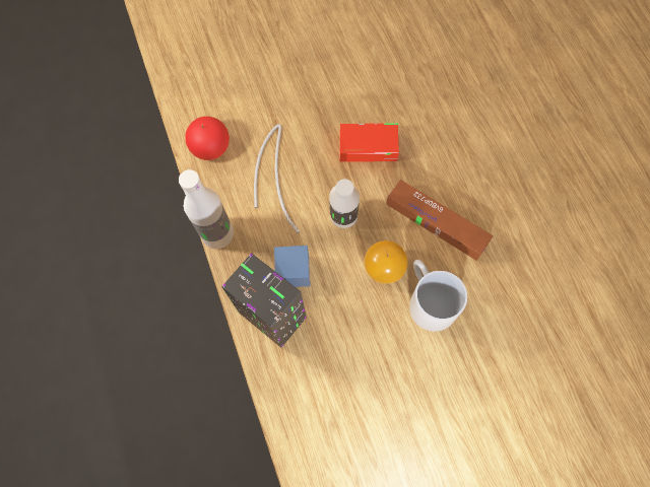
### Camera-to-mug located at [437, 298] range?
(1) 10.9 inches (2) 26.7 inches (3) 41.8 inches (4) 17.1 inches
(3) 41.8 inches

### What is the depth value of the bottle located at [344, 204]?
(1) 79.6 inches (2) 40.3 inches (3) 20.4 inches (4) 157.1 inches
(2) 40.3 inches

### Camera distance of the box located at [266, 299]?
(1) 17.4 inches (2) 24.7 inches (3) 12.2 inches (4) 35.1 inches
(4) 35.1 inches

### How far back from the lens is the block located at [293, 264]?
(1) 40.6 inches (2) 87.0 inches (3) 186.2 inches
(1) 40.6 inches

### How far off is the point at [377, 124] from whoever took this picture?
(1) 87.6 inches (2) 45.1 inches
(2) 45.1 inches

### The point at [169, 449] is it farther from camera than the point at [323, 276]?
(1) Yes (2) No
(1) Yes

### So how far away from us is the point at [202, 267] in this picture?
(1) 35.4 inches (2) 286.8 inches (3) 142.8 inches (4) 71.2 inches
(4) 71.2 inches

